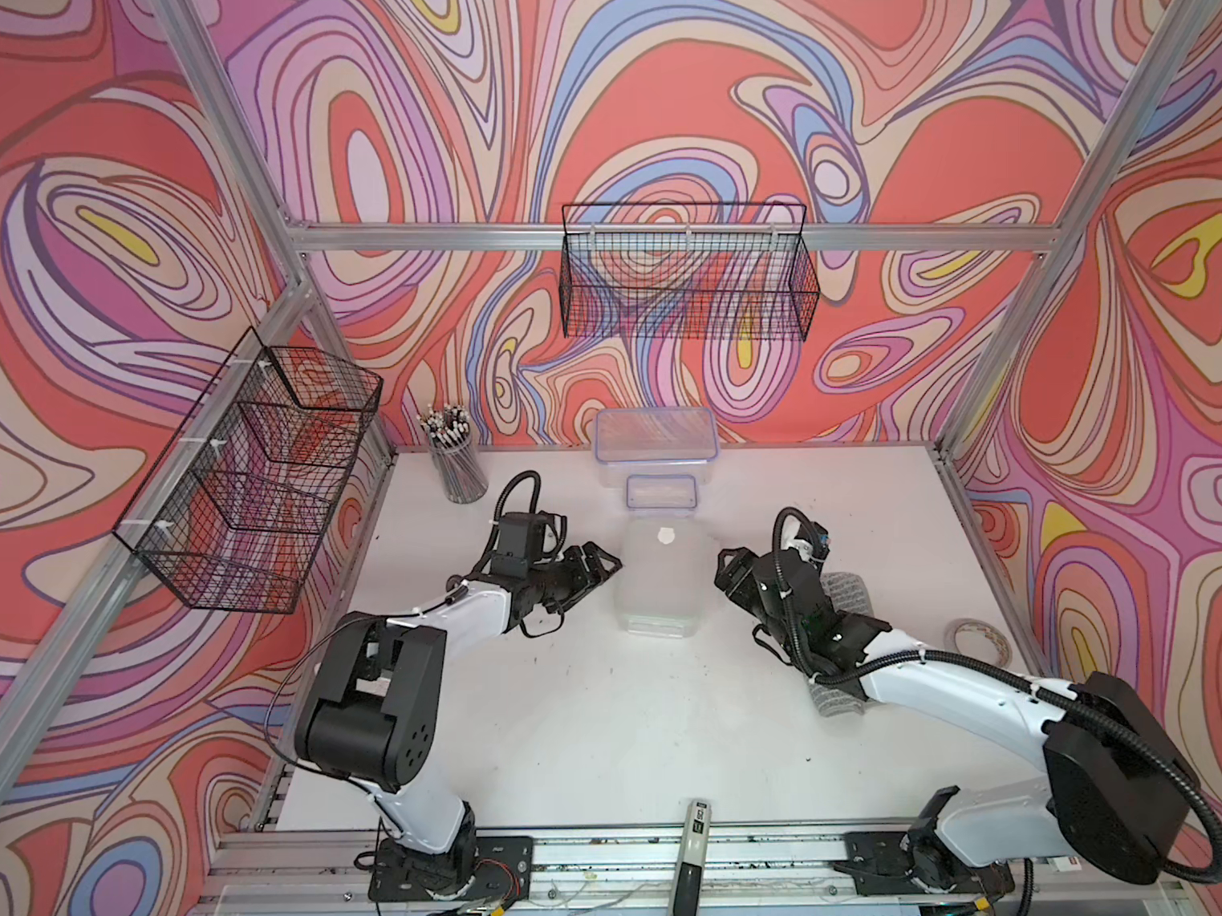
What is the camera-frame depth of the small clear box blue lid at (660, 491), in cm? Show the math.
Actual size: about 14.0 cm
Edge pixels: (623, 491), (696, 491)
Size in the image = 696 - 623 = 73 px
Focal length: about 590 px
Distance from the camera = focal length * actual size / size in the image = 590 * 14.0 / 73 = 113.2 cm
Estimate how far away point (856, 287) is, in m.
1.01
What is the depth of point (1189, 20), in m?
0.70
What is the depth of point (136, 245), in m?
0.66
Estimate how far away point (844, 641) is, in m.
0.62
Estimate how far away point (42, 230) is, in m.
0.55
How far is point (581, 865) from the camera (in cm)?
76.0
